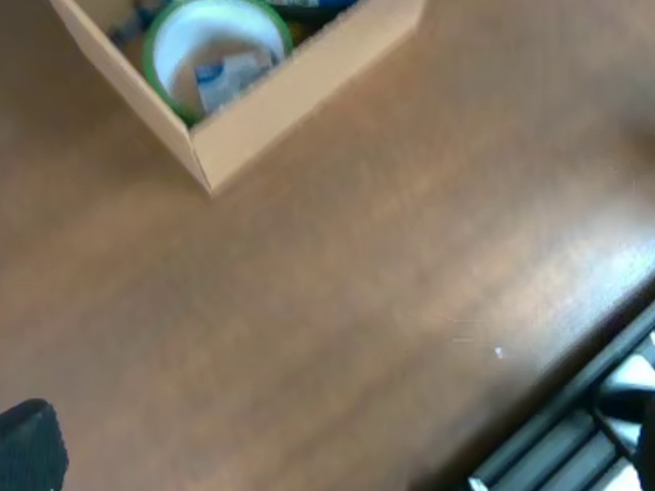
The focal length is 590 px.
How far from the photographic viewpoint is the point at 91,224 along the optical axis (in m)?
0.38

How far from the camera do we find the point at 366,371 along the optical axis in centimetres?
37.2

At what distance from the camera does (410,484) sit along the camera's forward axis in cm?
36.1

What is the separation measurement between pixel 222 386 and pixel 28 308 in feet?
0.41

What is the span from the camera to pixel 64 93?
394mm

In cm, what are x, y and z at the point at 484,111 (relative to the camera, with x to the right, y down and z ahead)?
(11.2, -9.5, 41.1)

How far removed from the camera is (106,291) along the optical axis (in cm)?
37.1

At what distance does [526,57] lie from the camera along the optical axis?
1.384 feet

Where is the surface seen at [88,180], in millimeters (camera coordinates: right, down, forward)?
(-152, -42, 384)

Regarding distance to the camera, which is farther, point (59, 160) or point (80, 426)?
point (59, 160)

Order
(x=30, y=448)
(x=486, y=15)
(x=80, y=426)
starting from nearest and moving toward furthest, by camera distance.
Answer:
(x=30, y=448), (x=80, y=426), (x=486, y=15)

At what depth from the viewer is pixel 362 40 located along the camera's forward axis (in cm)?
35.7

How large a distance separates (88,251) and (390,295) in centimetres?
19.1

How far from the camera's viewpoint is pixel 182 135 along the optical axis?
28.8cm

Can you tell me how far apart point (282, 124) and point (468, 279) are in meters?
0.16

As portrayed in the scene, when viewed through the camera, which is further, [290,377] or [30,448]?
[290,377]

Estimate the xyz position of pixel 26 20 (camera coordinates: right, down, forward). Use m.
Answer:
(-0.204, -0.153, 0.402)

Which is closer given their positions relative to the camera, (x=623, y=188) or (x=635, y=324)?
(x=635, y=324)

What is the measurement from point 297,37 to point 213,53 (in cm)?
5.7

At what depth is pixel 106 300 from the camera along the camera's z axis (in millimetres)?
370

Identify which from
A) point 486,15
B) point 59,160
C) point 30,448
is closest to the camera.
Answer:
point 30,448

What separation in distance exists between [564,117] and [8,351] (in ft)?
1.30

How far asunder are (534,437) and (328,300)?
0.15 meters
